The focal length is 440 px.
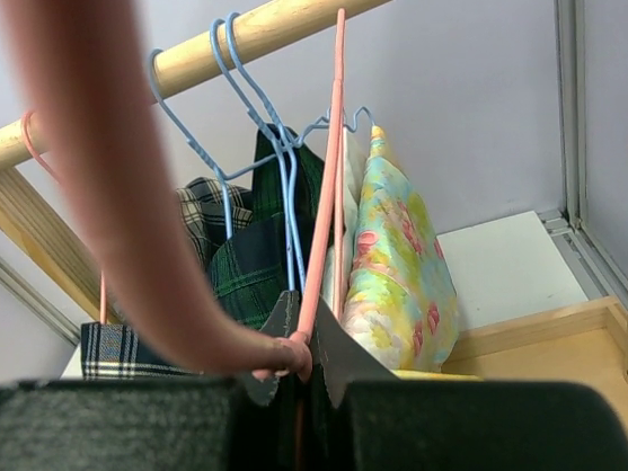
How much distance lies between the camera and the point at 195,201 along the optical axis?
52.2cm

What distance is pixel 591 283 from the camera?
71.9cm

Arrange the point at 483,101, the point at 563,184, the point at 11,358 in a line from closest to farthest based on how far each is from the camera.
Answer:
1. the point at 483,101
2. the point at 563,184
3. the point at 11,358

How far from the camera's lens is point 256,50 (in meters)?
0.285

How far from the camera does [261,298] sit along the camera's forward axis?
1.000 ft

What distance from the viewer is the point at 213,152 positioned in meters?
0.807

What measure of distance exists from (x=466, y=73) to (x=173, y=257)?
763mm

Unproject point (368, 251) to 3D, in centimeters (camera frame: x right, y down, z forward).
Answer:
(4.8, 1.5, 39.4)

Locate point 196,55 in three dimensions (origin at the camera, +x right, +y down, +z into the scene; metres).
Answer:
(-0.076, -0.116, 0.285)

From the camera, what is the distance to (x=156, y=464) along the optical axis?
3.0 cm

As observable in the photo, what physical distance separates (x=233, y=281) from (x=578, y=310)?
530mm

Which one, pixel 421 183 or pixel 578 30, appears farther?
pixel 421 183

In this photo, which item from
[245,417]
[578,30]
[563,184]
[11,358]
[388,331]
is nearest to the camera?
[245,417]

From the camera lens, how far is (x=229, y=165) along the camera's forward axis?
2.700 feet

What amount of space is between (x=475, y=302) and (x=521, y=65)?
1.286 feet

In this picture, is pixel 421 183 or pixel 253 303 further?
pixel 421 183

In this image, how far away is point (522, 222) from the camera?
86.0 centimetres

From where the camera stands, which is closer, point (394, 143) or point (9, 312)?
point (394, 143)

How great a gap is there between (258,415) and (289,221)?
0.280 m

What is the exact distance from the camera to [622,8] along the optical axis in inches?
21.32

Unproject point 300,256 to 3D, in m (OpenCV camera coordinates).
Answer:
(-0.010, 0.015, 0.318)

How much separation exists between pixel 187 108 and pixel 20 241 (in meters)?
0.448
